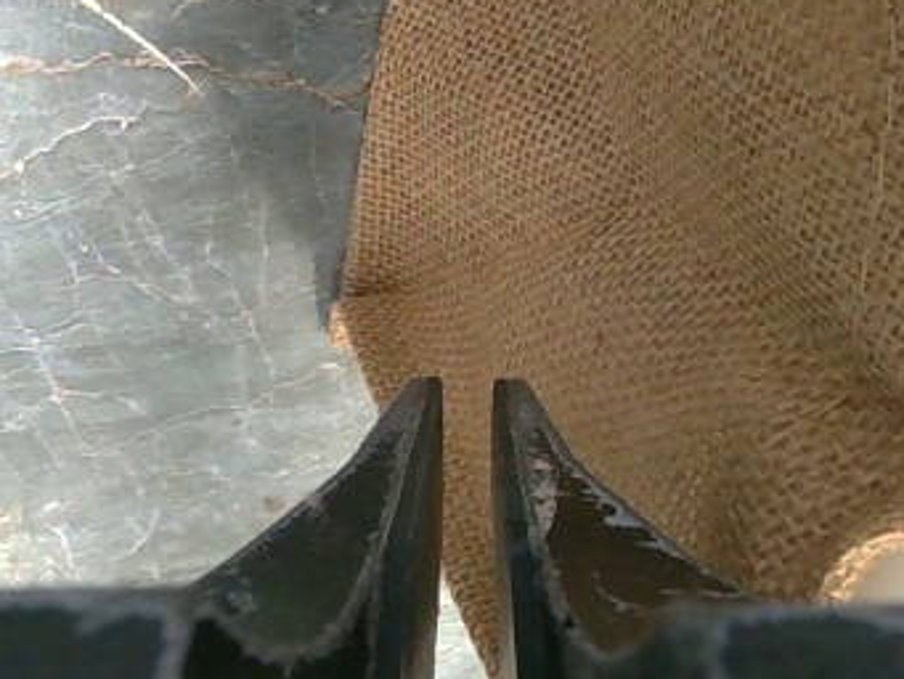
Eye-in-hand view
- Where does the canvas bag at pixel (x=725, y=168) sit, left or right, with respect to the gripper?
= right
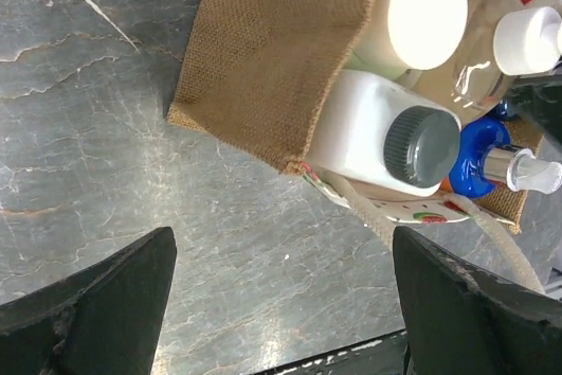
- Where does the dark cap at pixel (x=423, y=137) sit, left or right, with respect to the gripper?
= right
